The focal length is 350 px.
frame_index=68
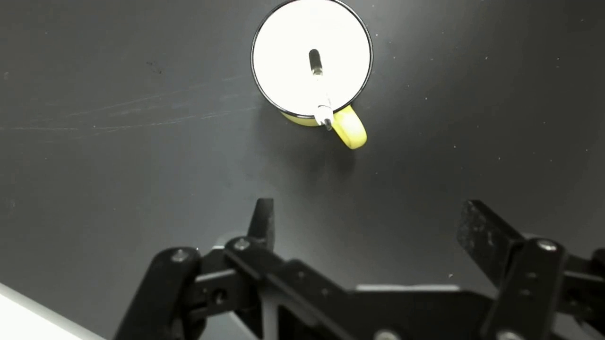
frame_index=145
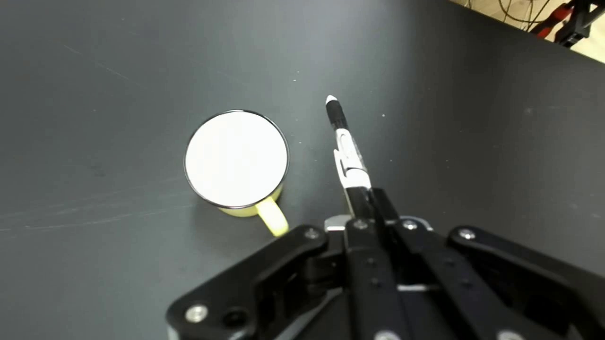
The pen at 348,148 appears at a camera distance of 7.4 inches.
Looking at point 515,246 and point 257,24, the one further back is point 257,24.
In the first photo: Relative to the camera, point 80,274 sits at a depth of 14.3 inches.
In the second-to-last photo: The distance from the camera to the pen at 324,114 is 9.7 inches.
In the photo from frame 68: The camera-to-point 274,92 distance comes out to 10.6 inches.
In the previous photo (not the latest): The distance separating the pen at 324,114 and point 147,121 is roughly 8.3 inches.
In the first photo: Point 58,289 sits 14.4 inches from the camera.
